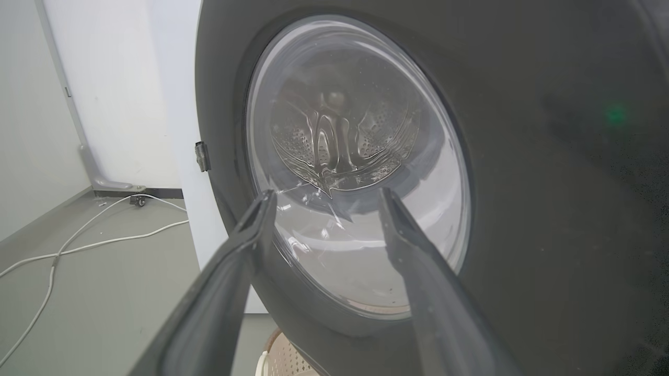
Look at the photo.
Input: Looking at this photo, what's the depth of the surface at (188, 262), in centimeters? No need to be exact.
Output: About 81 cm.
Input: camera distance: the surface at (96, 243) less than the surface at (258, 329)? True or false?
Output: False.
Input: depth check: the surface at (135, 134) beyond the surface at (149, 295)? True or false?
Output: True.
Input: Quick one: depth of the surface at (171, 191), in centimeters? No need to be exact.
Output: About 113 cm.
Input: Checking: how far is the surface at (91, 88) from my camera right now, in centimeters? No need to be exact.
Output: About 92 cm.
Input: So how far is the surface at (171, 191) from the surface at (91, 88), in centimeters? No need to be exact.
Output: About 48 cm.
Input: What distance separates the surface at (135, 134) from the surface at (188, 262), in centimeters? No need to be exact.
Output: About 58 cm.
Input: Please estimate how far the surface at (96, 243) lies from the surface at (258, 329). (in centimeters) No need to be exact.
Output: About 70 cm.
